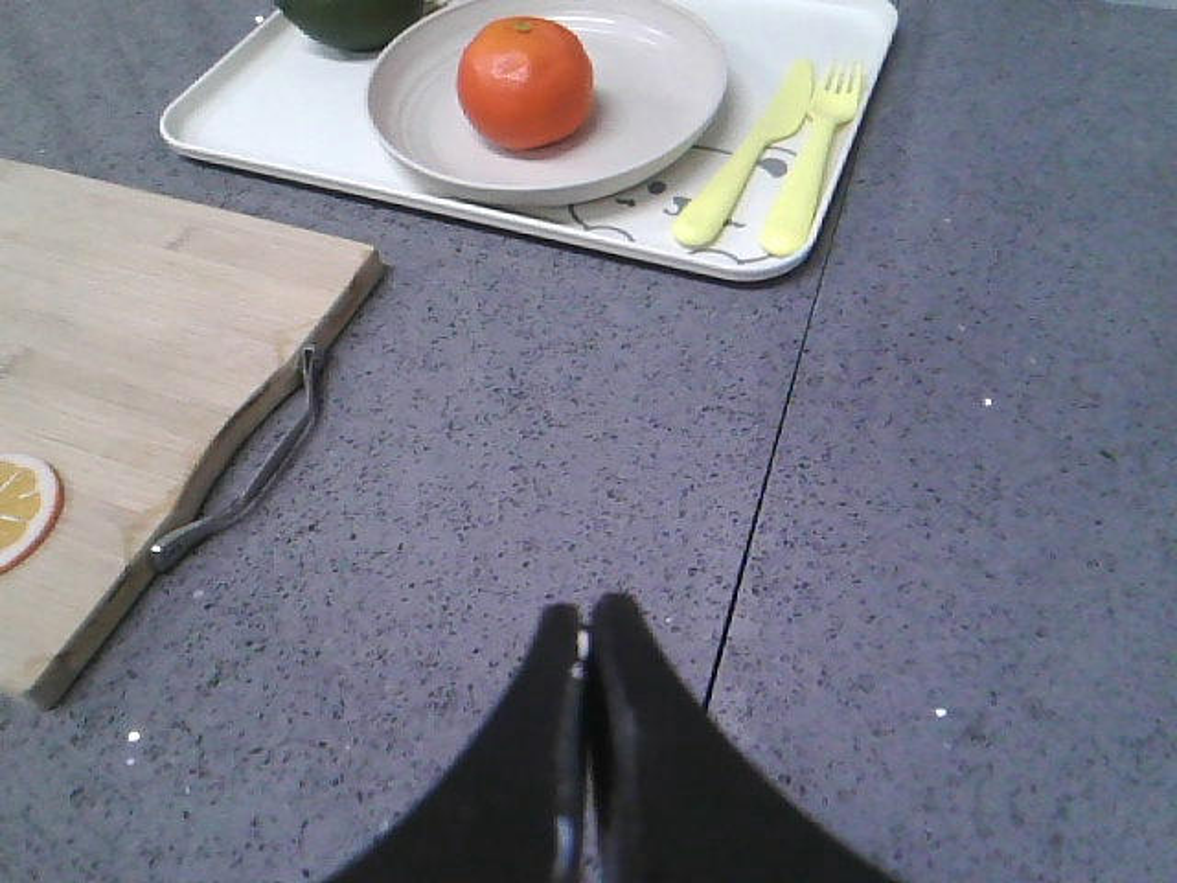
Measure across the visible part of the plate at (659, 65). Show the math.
Physical size ≈ 19.2 cm
Opposite edges: (368, 103), (719, 103)
Apparent size = 719 - 368 = 351 px
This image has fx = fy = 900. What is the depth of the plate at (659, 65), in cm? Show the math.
Distance = focal length × physical size / apparent size = 900 × 19.2 / 351 = 49.2 cm
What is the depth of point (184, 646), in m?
0.33
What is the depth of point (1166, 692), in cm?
30.3
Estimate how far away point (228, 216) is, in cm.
46.1
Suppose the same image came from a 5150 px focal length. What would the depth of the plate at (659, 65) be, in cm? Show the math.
Distance = focal length × physical size / apparent size = 5150 × 19.2 / 351 = 281.7 cm
